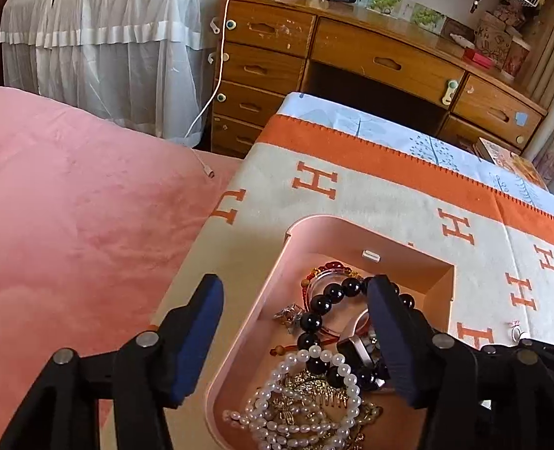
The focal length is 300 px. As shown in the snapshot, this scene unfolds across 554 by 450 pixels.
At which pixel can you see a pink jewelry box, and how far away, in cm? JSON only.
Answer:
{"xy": [327, 230], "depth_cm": 23.2}

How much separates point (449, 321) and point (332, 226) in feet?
0.370

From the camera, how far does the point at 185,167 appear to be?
49.3 centimetres

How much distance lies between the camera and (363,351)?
0.176m

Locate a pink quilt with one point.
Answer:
[22,239]

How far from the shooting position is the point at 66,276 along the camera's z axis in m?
0.334

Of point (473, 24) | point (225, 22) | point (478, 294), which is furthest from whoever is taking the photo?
point (473, 24)

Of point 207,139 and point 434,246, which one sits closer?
point 434,246

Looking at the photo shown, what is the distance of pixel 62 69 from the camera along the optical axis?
99.8cm

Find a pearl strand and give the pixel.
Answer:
(293,406)

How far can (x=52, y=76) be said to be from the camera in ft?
3.383

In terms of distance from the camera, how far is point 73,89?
1.064 meters

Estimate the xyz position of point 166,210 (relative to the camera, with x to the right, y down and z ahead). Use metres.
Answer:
(-0.163, -0.020, 0.427)

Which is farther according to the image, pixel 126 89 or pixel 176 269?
pixel 126 89

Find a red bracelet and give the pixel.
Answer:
(327,267)

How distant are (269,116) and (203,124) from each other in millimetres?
317

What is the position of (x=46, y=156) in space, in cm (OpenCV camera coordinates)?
(-45.3, -12.3, 45.6)

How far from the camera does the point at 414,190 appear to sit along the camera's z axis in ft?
1.103

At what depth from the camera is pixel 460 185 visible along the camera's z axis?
1.190 ft

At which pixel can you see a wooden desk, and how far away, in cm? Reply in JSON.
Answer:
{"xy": [368, 52], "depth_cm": 79.3}

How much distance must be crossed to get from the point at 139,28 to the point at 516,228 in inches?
47.09

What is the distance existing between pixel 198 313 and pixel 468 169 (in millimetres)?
460
